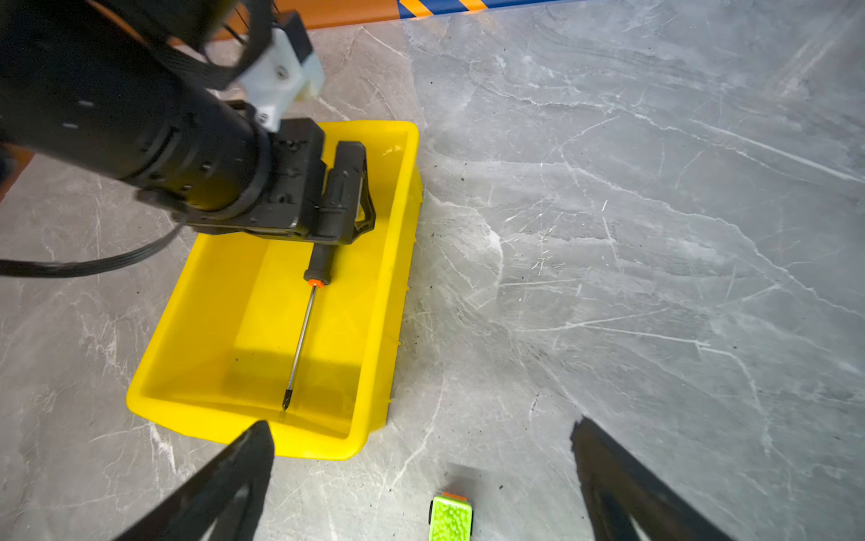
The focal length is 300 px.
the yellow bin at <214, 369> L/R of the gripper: left
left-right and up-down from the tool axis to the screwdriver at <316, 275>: left 10.8 cm and down 5.0 cm
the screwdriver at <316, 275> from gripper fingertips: 23.1 cm
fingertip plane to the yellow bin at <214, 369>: 15.1 cm
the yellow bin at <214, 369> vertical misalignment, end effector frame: down 11.9 cm
